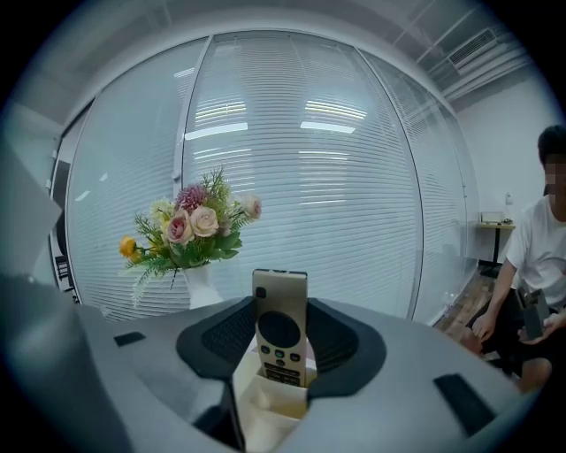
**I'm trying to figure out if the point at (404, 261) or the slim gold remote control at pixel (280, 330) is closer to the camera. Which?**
That would be the slim gold remote control at pixel (280, 330).

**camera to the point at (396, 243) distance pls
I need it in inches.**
That's 19.6 inches.

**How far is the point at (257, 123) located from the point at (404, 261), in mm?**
Around 879 millimeters.

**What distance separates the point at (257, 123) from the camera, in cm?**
About 40.2 centimeters.

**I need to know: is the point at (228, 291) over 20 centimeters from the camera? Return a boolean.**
true

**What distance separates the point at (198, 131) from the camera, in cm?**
Looks like 37.2 centimeters.

